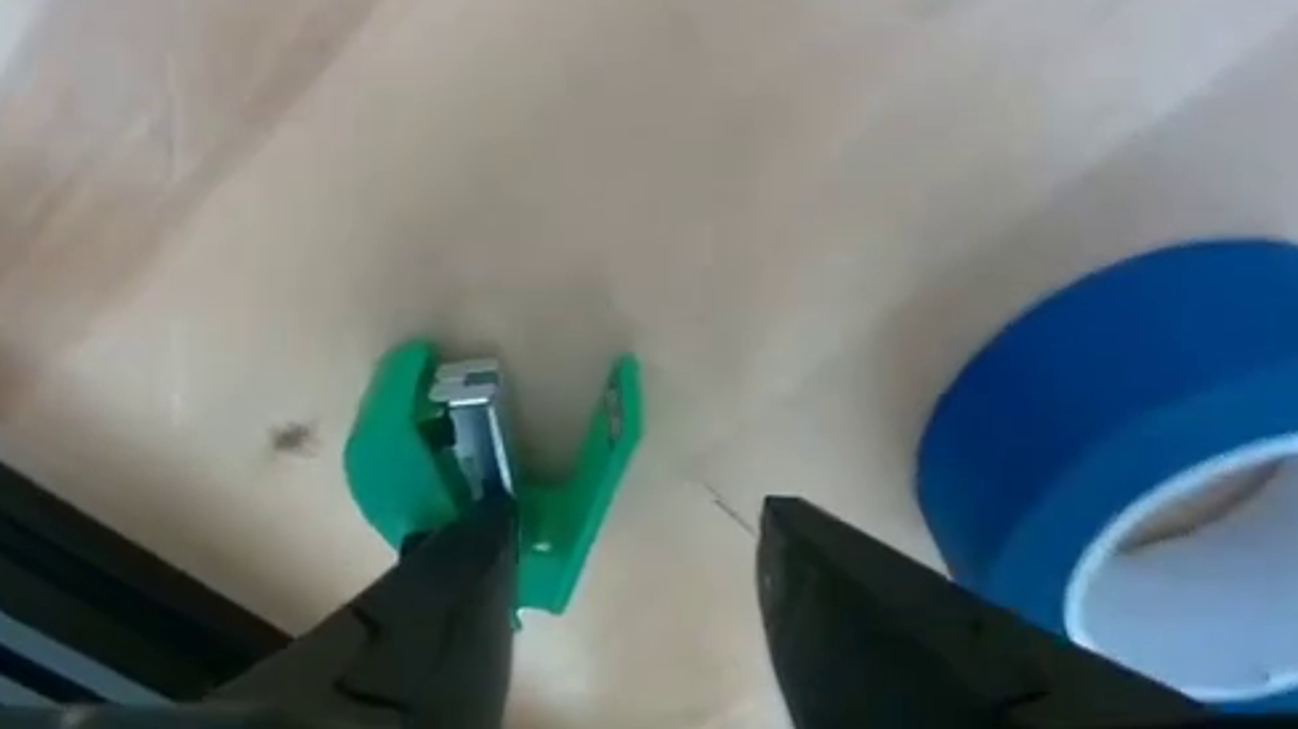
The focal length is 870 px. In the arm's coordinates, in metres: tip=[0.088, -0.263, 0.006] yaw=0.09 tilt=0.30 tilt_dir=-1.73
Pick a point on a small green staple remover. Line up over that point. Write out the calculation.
Small green staple remover: at (488, 458)
Going straight down, the gripper lands at: (629, 494)
Error right in the picture ≈ -0.017 m
Error up in the picture ≈ 0.008 m
Picture right, in the arm's axes = (cos(yaw), sin(yaw)) = (cos(0.09), sin(0.09)) = (0.996, 0.090)
Picture up, in the arm's axes = (-sin(yaw), cos(yaw)) = (-0.090, 0.996)
Move = error right · picture right + error up · picture up = -0.017 · (0.996, 0.090) + 0.008 · (-0.090, 0.996) = (-0.018, 0.006) m
New position = tip + move = (0.088, -0.263) + (-0.018, 0.006) = (0.070, -0.257) m
Length of the move = √((-0.018)² + 0.006²) = 0.019 m
Lined up already (within 0.02 m)? 0.019 < 0.02, so yes
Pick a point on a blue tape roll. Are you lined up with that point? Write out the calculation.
Blue tape roll: at (1182, 482)
Going straight down, the gripper lands at: (629, 494)
Error right in the picture ≈ 0.060 m
Error up in the picture ≈ 0.016 m
Picture right, in the arm's axes = (cos(yaw), sin(yaw)) = (cos(0.09), sin(0.09)) = (0.996, 0.090)
Picture up, in the arm's axes = (-sin(yaw), cos(yaw)) = (-0.090, 0.996)
Move = error right · picture right + error up · picture up = 0.060 · (0.996, 0.090) + 0.016 · (-0.090, 0.996) = (0.058, 0.021) m
New position = tip + move = (0.088, -0.263) + (0.058, 0.021) = (0.146, -0.242) m
Length of the move = √(0.058² + 0.021²) = 0.062 m
Lined up (within 0.02 m)? 0.062 ≥ 0.02, so no
